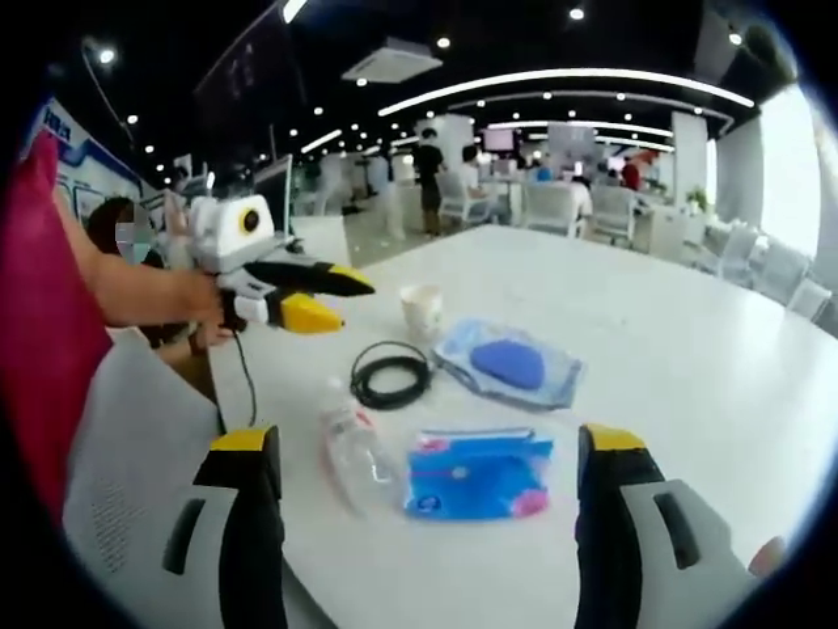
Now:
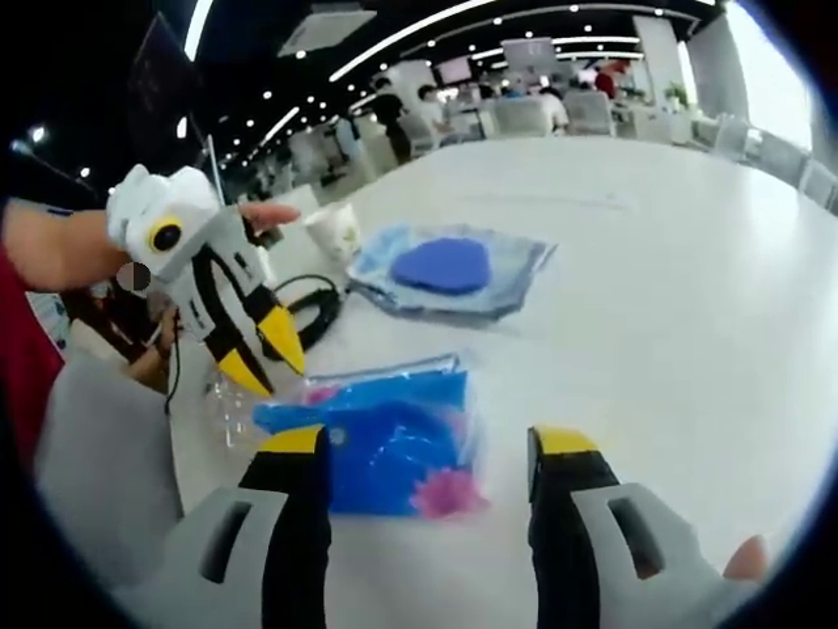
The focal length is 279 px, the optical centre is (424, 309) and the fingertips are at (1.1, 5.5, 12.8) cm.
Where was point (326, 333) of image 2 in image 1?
[423, 397]
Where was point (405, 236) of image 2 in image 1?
[478, 329]
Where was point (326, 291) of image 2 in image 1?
[417, 361]
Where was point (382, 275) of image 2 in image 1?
[465, 360]
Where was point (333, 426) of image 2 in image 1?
[457, 465]
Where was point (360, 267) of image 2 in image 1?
[446, 348]
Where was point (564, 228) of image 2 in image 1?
[592, 348]
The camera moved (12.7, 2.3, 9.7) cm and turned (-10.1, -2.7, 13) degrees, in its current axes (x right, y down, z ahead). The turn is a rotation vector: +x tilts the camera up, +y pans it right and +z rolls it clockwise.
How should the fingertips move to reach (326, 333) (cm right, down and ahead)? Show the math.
Match in image 1: (423, 397)
Lens distortion: small
Corrected for the turn = (423, 397) rotated by (10.1, 2.7, -13) degrees = (450, 342)
Parallax in x = 450 - 326 = 124 px
Pixels from centre = 450 - 424 = 26 px
Depth = (focal length · move right - pixels from centre · move ahead) / parallax = (279 · 12.7 - 26 · 9.7) / 124 = (3543.3 - 252.2) / 124 = 3291.1 / 124 = 26.5 cm
Right of the camera ≈ -9.8 cm
Down from the camera ≈ 2.4 cm
From the fingertips = (right, down, depth) - fingertips = (-9.8, 2.4, 26.5) - (1.1, 5.5, 12.8) = (-10.9, -3.1, 13.7) cm
Between the fingers? no
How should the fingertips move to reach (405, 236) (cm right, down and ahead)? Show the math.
Match in image 1: (478, 329)
Lens distortion: small
Corrected for the turn = (478, 329) rotated by (10.1, 2.7, -13) degrees = (490, 266)
Parallax in x = 490 - 405 = 85 px
Pixels from centre = 490 - 424 = 66 px
Depth = (focal length · move right - pixels from centre · move ahead) / parallax = (279 · 12.7 - 66 · 9.7) / 85 = (3543.3 - 640.2) / 85 = 2903.1 / 85 = 34.2 cm
Right of the camera ≈ -2.4 cm
Down from the camera ≈ -9.1 cm
From the fingertips = (right, down, depth) - fingertips = (-2.4, -9.1, 34.2) - (1.1, 5.5, 12.8) = (-3.5, -14.6, 21.4) cm
Between the fingers? no
